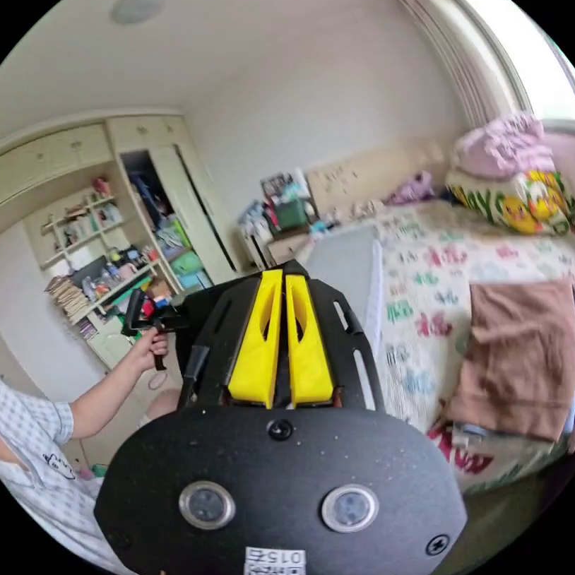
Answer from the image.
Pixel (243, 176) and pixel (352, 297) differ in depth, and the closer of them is pixel (352, 297).
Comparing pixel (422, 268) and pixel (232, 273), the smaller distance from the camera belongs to pixel (422, 268).
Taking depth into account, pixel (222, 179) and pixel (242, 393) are 3.2 m apart.
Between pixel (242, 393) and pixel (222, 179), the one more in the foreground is pixel (242, 393).
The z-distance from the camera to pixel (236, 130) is 2.2 m.
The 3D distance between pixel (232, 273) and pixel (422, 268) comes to 2.7 m.
